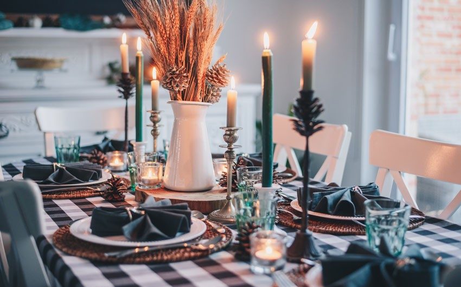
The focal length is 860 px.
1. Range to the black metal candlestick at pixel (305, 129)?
1.63 m
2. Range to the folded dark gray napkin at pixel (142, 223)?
1.71 m
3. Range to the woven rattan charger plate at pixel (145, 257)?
1.61 m
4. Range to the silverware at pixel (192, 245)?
1.67 m
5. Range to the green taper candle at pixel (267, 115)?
1.74 m
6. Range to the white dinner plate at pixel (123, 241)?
1.67 m
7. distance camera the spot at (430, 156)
2.20 m
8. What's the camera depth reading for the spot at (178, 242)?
1.68 m
